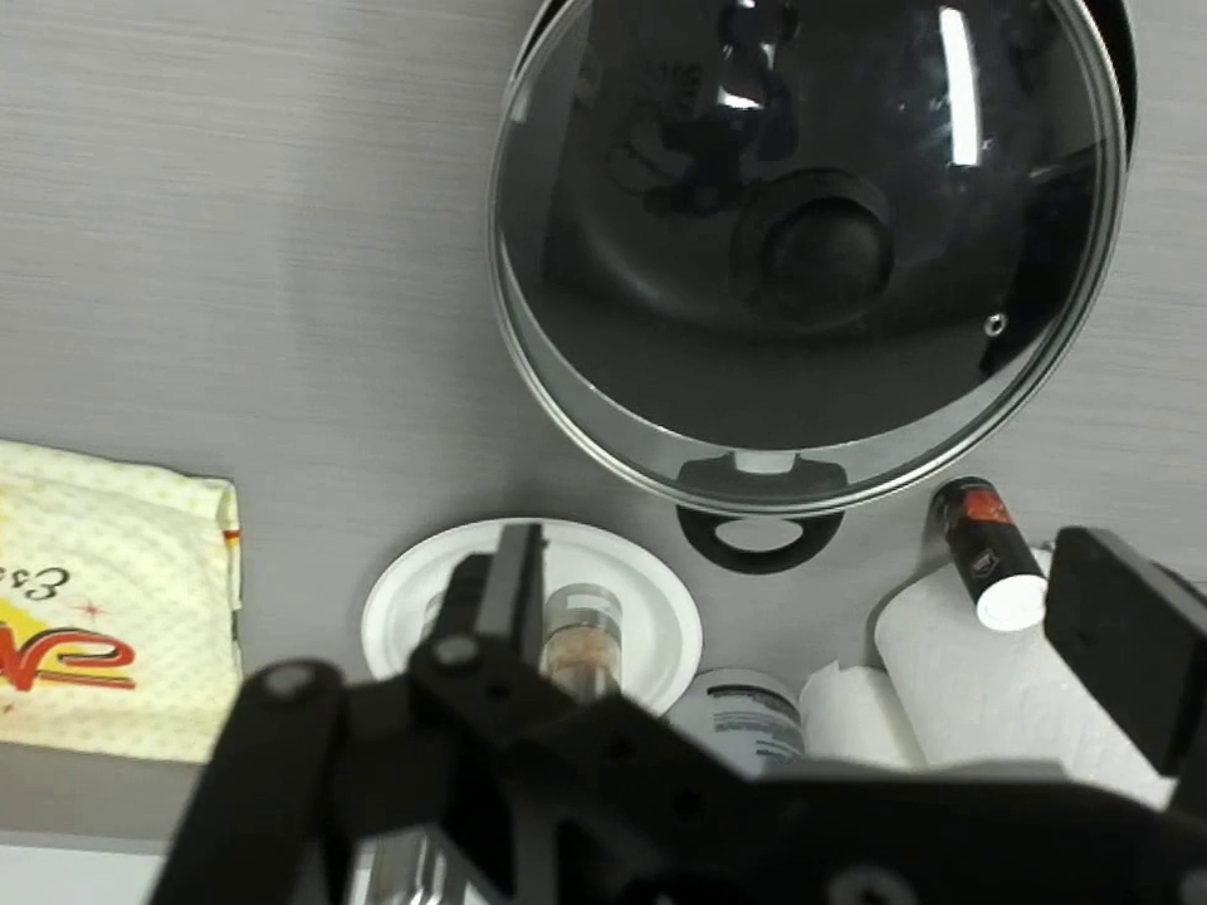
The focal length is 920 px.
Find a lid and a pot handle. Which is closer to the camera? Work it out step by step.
Lid: at (668, 351), depth ≈ 40.6 cm
Pot handle: at (762, 562), depth ≈ 49.5 cm
Compare the depths: 40.6 < 49.5
Closer: lid
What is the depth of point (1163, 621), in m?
0.128
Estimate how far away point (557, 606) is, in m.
0.622
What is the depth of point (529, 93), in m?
0.356
